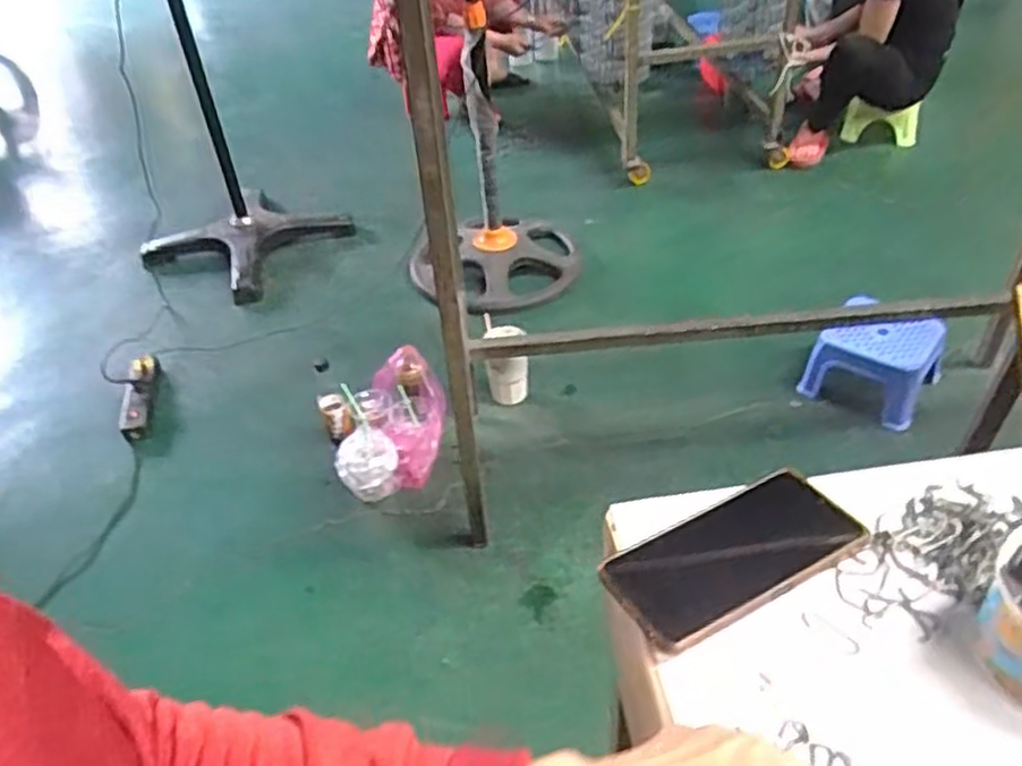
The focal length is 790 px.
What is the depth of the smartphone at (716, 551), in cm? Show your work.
Opposite edges: (627, 614), (836, 505)
True span across the line of sight ≈ 15.4 cm
Span in pixels = √((836 - 627)² + (614 - 505)²) = 236 px
Depth = focal length × true span / span in pixels = 790 × 15.4 / 236 = 51.6 cm
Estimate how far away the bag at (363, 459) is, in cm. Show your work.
Opposite edges: (365, 425), (365, 502)
True span across the line of sight ≈ 16.0 cm
Span in pixels = 502 - 425 = 77 px
Depth = focal length × true span / span in pixels = 790 × 16.0 / 77 = 164.2 cm
